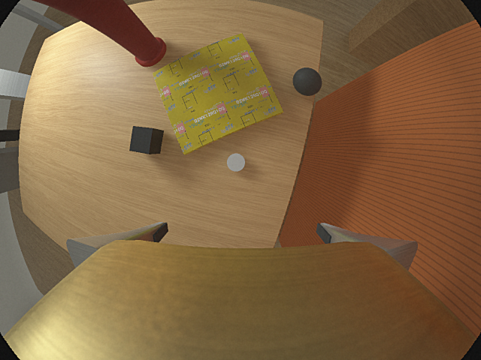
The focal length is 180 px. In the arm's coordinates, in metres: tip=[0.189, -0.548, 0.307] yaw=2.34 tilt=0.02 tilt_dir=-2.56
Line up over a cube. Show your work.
Cube: at (146, 140)
Spot straight below the gripper: (242, 170)
Gap right in the image ~ -0.204 m
Gap up in the image ~ 0.072 m
Image right, in the arm's axes = (cos(yaw), sin(yaw)) = (cos(2.34), sin(2.34)) = (-0.696, 0.718)
Image up, in the arm's axes = (-sin(yaw), cos(yaw)) = (-0.718, -0.696)
Move = gap right * image right + gap up * image up = -0.204 * (-0.696, 0.718) + 0.072 * (-0.718, -0.696) = (0.090, -0.197) m
Goal = tip + move = (0.189, -0.548) + (0.090, -0.197) = (0.279, -0.745) m
Distance to move = sqrt(0.090**2 + (-0.197)**2) = 0.217 m
Lined up already (within 0.02 m)? 0.217 >= 0.02, so no
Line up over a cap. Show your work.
Cap: at (235, 162)
Spot straight below the gripper: (242, 170)
Gap right in the image ~ -0.014 m
Gap up in the image ~ 0.019 m
Image right, in the arm's axes = (cos(yaw), sin(yaw)) = (cos(2.34), sin(2.34)) = (-0.696, 0.718)
Image up, in the arm's axes = (-sin(yaw), cos(yaw)) = (-0.718, -0.696)
Move = gap right * image right + gap up * image up = -0.014 * (-0.696, 0.718) + 0.019 * (-0.718, -0.696) = (-0.004, -0.023) m
Goal = tip + move = (0.189, -0.548) + (-0.004, -0.023) = (0.185, -0.571) m
Distance to move = sqrt((-0.004)**2 + (-0.023)**2) = 0.023 m
Lined up already (within 0.02 m)? 0.023 >= 0.02, so no
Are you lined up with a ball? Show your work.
Ball: at (307, 81)
Spot straight below the gripper: (242, 170)
Gap right in the image ~ 0.133 m
Gap up in the image ~ 0.194 m
Image right, in the arm's axes = (cos(yaw), sin(yaw)) = (cos(2.34), sin(2.34)) = (-0.696, 0.718)
Image up, in the arm's axes = (-sin(yaw), cos(yaw)) = (-0.718, -0.696)
Move = gap right * image right + gap up * image up = 0.133 * (-0.696, 0.718) + 0.194 * (-0.718, -0.696) = (-0.232, -0.040) m
Goal = tip + move = (0.189, -0.548) + (-0.232, -0.040) = (-0.043, -0.588) m
Distance to move = sqrt((-0.232)**2 + (-0.040)**2) = 0.235 m
Lined up (within 0.02 m)? 0.235 >= 0.02, so no
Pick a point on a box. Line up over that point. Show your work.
Box: at (216, 92)
Spot straight below the gripper: (242, 170)
Gap right in the image ~ -0.057 m
Gap up in the image ~ 0.174 m
Image right, in the arm's axes = (cos(yaw), sin(yaw)) = (cos(2.34), sin(2.34)) = (-0.696, 0.718)
Image up, in the arm's axes = (-sin(yaw), cos(yaw)) = (-0.718, -0.696)
Move = gap right * image right + gap up * image up = -0.057 * (-0.696, 0.718) + 0.174 * (-0.718, -0.696) = (-0.085, -0.162) m
Goal = tip + move = (0.189, -0.548) + (-0.085, -0.162) = (0.104, -0.710) m
Distance to move = sqrt((-0.085)**2 + (-0.162)**2) = 0.183 m
Lined up already (within 0.02 m)? 0.183 >= 0.02, so no
